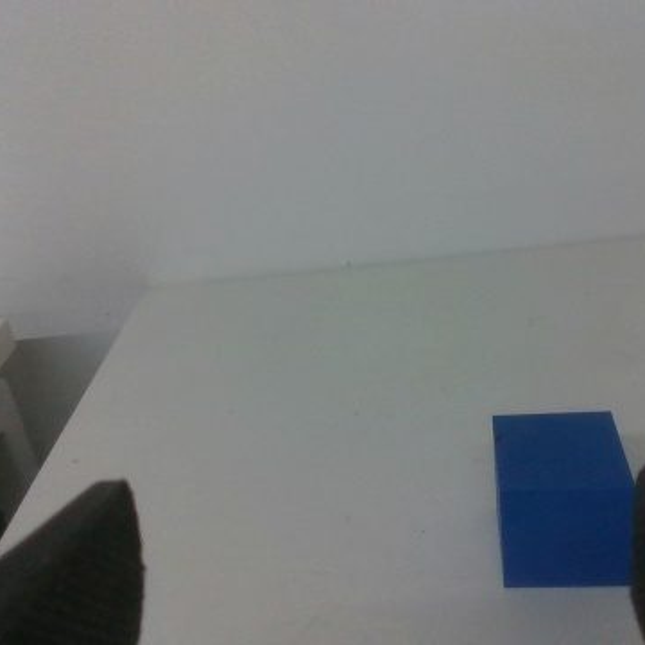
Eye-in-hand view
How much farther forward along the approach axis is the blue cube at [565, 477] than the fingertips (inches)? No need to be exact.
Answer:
6 inches.
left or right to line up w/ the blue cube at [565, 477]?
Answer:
Right.
